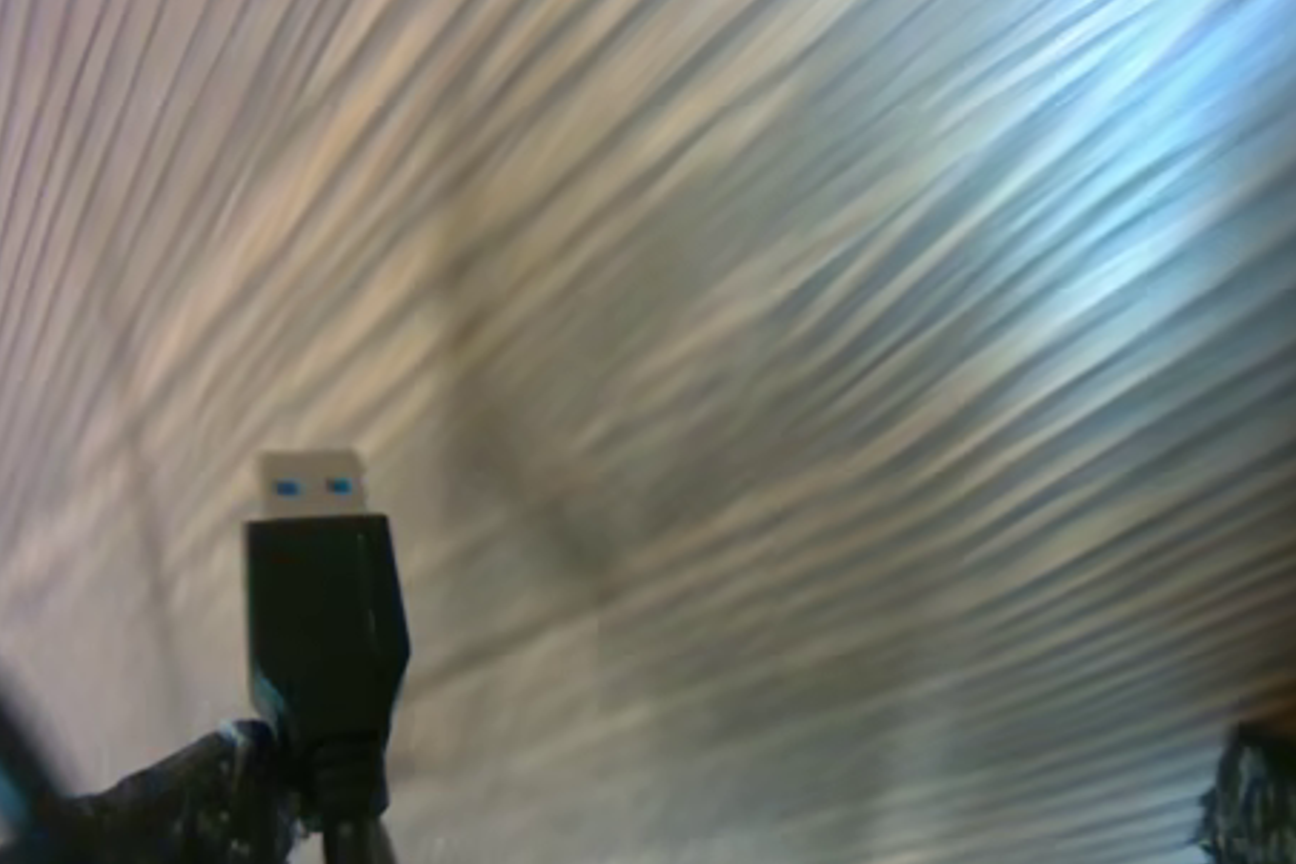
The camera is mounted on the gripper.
### From end to end, how long is the plug seen at column 327, row 607? Report lengths in cm. Just the number.
4.3

